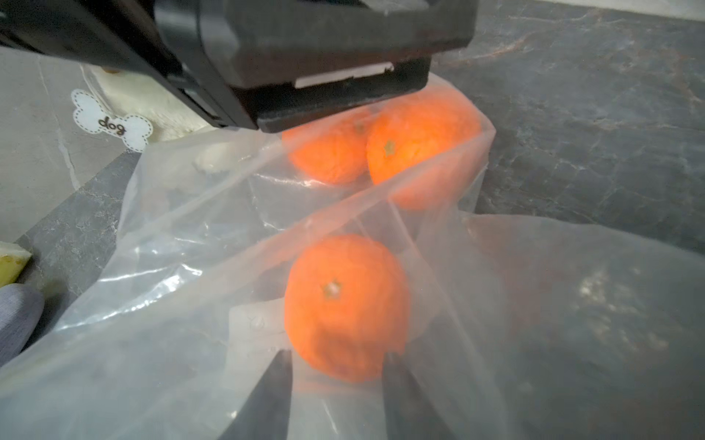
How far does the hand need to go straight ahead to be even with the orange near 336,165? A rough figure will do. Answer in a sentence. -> Looking down the gripper's axis, the fingertips are behind the orange near 336,165 by 4 inches.
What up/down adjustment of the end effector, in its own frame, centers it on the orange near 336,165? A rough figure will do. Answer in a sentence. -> Measured in the wrist cam image, the orange near 336,165's vertical distance from the end effector's aim line is 2 inches up.
